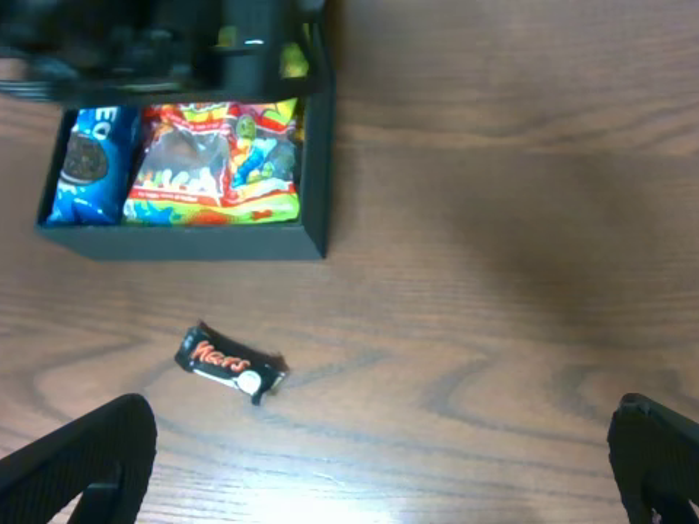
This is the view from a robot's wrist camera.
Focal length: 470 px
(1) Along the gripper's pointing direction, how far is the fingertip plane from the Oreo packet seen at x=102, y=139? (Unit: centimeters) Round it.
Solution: 28
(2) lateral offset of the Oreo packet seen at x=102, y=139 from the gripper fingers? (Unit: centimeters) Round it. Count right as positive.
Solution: -20
